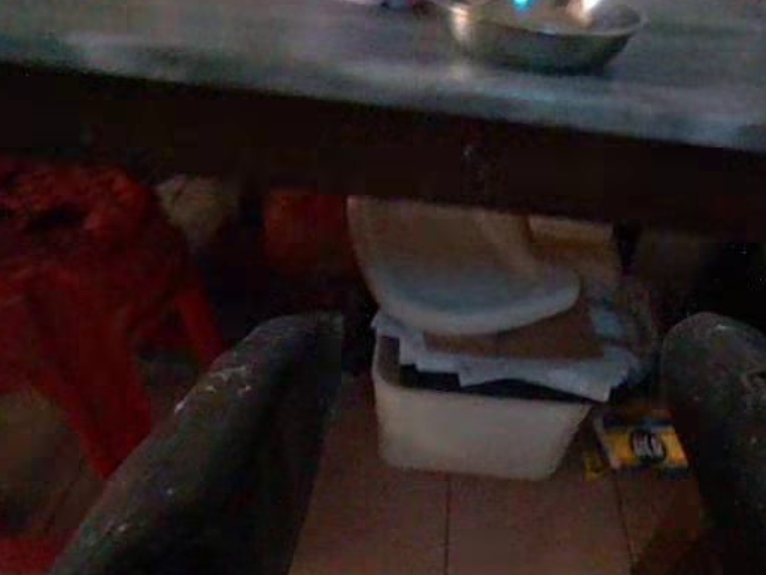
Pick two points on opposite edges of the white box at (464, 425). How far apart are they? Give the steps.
True span ≈ 30.4 cm
Edges: (375, 396), (561, 458)
Span in the image = √((561 − 375)² + (458 − 396)²) = 196 px
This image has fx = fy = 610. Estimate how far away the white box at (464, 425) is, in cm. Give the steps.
Distance from the camera = focal length × true span ÷ span in the image = 610 × 30.4 ÷ 196 = 94.6 cm
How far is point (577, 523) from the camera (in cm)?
89.1
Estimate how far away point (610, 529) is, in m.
0.89
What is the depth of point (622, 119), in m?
0.36
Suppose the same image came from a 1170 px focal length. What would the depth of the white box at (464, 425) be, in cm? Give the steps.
Distance from the camera = focal length × true span ÷ span in the image = 1170 × 30.4 ÷ 196 = 181.5 cm
